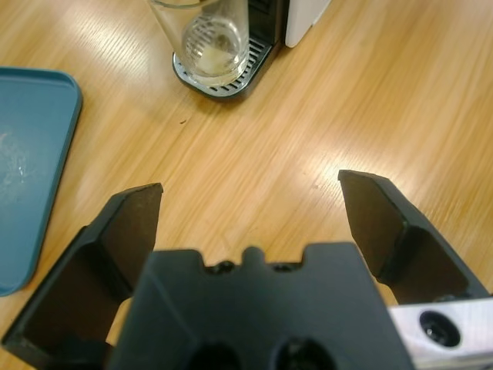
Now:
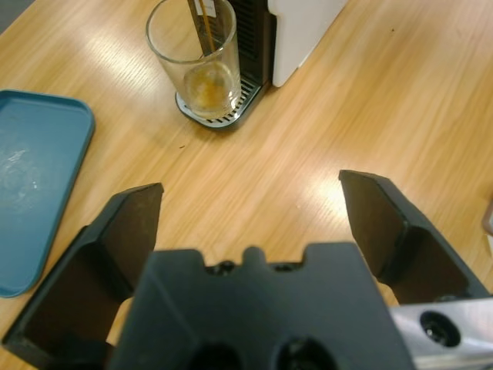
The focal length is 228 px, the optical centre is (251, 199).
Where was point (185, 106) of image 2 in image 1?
[184, 73]
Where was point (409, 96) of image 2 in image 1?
[440, 57]
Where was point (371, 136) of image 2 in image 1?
[399, 103]
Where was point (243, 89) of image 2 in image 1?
[251, 49]
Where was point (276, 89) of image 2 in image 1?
[289, 50]
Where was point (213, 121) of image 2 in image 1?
[218, 89]
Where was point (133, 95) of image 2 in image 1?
[124, 64]
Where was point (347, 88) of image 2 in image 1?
[371, 47]
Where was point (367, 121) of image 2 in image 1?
[394, 85]
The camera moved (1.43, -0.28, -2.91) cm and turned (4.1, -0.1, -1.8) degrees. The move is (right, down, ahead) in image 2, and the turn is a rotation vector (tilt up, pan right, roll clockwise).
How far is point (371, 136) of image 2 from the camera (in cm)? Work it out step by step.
Match in image 1: (399, 103)
Lens distortion: small
Corrected for the turn = (399, 103) rotated by (-4.1, 0.1, 1.8) degrees = (398, 126)
Shift in x = 398 - 371 = 27 px
Pixels from centre = 398 - 251 = 147 px
Depth = (focal length * move right - pixels from centre * move ahead) / shift = (228 * 1.43 - 147 * (-2.91)) / 27 = (326.04 - (-427.77)) / 27 = 753.81 / 27 = 27.9 cm
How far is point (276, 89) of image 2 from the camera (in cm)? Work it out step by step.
Match in image 1: (289, 50)
Lens distortion: small
Corrected for the turn = (289, 50) rotated by (-4.1, 0.1, 1.8) degrees = (292, 73)
Shift in x = 292 - 276 = 16 px
Pixels from centre = 292 - 251 = 41 px
Depth = (focal length * move right - pixels from centre * move ahead) / shift = (228 * 1.43 - 41 * (-2.91)) / 16 = (326.04 - (-119.31)) / 16 = 445.35 / 16 = 27.8 cm
